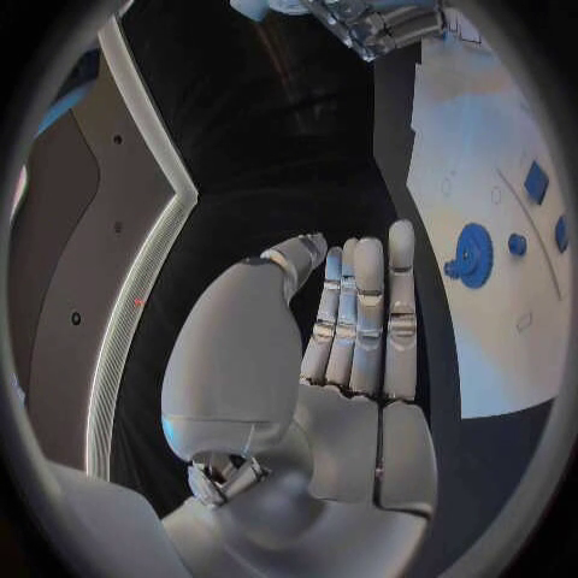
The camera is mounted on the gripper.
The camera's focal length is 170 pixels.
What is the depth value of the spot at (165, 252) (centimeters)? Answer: Around 111.4 cm.
